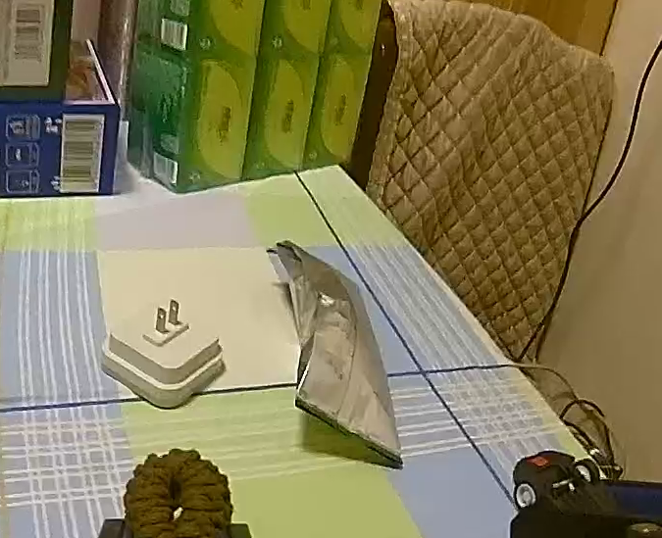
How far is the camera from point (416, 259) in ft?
2.192

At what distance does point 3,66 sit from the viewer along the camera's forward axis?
0.535 m

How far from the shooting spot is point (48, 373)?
426 mm

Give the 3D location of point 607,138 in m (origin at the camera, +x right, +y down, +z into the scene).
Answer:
(0.418, -0.200, 1.033)

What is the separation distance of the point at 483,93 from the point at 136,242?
0.522 metres

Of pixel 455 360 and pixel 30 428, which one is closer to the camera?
pixel 30 428

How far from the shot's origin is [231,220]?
0.649 meters

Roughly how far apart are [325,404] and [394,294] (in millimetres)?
206

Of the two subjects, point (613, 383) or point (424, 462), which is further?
point (613, 383)

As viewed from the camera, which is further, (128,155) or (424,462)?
(128,155)

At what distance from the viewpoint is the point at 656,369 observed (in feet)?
3.182

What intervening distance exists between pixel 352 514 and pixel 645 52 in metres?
0.850

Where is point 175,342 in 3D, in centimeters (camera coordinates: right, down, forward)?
(-9.5, 4.5, 44.0)

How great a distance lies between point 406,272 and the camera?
64.2 centimetres

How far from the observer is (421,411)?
1.592 feet

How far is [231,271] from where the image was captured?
577mm

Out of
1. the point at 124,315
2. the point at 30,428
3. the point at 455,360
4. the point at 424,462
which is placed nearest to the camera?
the point at 30,428

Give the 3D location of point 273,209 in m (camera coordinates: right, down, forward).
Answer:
(-0.054, -0.056, 0.687)

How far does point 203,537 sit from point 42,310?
38.4 cm

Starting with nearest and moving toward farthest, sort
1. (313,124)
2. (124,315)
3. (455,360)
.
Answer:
(124,315), (455,360), (313,124)

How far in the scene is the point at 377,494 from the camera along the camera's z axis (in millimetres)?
409

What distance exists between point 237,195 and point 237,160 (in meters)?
0.037

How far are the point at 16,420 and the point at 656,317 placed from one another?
87.6 centimetres
